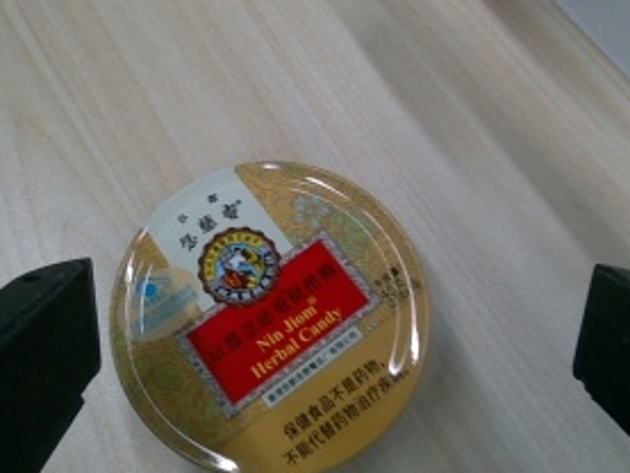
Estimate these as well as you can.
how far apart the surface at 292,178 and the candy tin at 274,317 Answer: 1.3 in
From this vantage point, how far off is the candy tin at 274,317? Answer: 4.2 in
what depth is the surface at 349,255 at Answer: 4.3 in
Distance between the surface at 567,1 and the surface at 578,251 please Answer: 3.3 in
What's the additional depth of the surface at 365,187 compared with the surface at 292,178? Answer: 1.0 in
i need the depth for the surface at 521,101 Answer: 5.9 in
